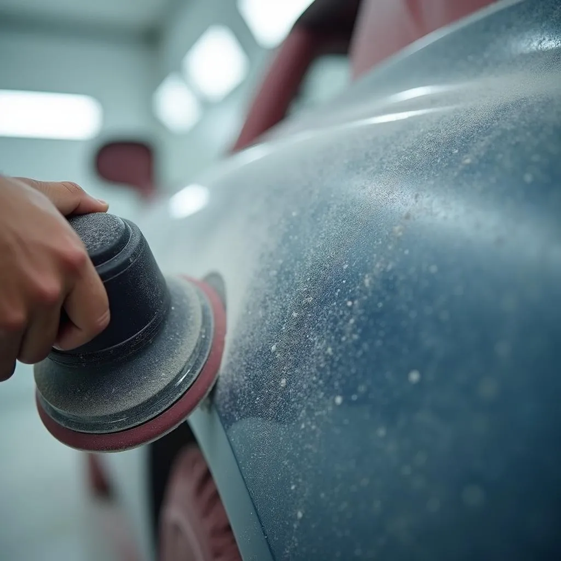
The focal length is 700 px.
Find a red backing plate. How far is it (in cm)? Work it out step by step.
Position in the image: (163, 418)
Opposite edges: (84, 450), (225, 332)
Span in pixels = sqrt((225 - 84)**2 + (450 - 332)**2) = 184 px
True span ~ 12.7 cm
Depth = focal length * true span / span in pixels = 700 * 12.7 / 184 = 48.3 cm
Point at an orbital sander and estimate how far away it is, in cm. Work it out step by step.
Position in the image: (132, 349)
Opposite edges: (103, 450), (144, 238)
Span in pixels = sqrt((144 - 103)**2 + (450 - 238)**2) = 216 px
True span ~ 14.7 cm
Depth = focal length * true span / span in pixels = 700 * 14.7 / 216 = 47.6 cm
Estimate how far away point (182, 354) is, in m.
0.494
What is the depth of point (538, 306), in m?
0.355
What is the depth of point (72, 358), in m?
0.469
